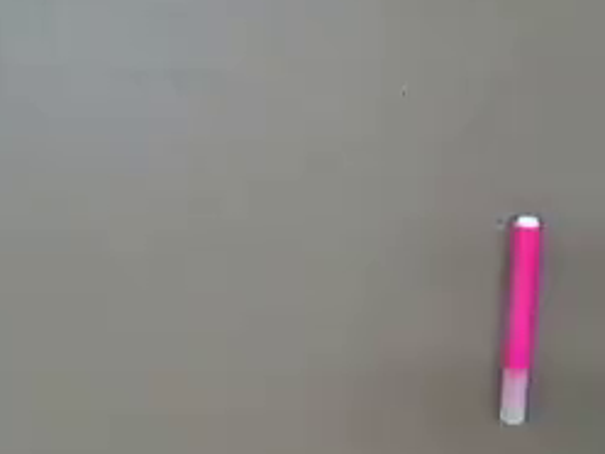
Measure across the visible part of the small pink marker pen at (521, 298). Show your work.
True size ~ 13.2 cm
Edge pixels: (514, 424), (527, 217)
Size in pixels = sqrt((527 - 514)**2 + (424 - 217)**2) = 207 px
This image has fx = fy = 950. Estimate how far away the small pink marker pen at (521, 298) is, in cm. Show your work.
Distance = focal length * true size / size in pixels = 950 * 13.2 / 207 = 60.6 cm
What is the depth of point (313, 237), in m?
0.602
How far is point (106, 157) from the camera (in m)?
0.599
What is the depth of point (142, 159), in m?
0.599
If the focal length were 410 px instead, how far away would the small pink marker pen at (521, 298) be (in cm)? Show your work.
Distance = focal length * true size / size in pixels = 410 * 13.2 / 207 = 26.1 cm
